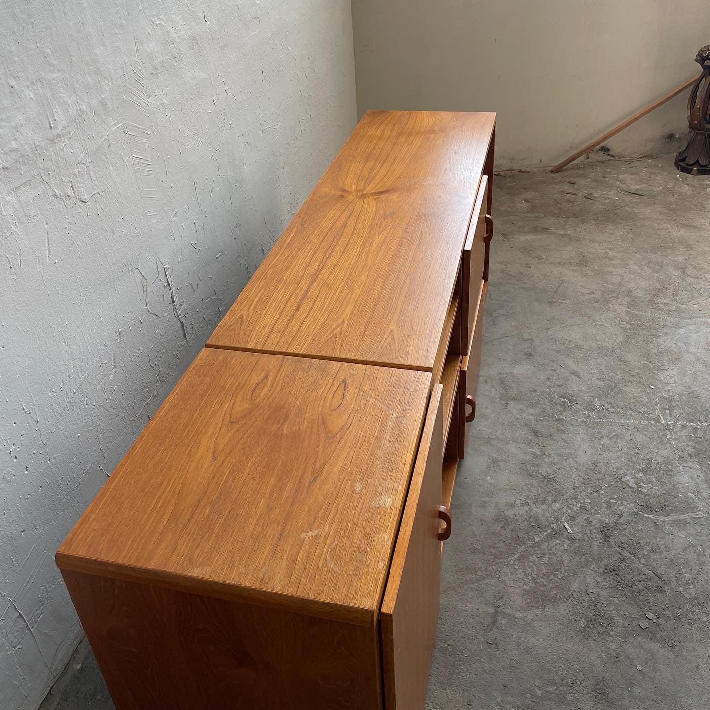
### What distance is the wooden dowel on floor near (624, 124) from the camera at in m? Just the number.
3.68

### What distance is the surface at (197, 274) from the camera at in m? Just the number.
2.27

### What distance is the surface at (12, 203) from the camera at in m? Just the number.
1.74

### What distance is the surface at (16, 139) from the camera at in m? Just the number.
1.73

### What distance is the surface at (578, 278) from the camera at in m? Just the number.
3.11

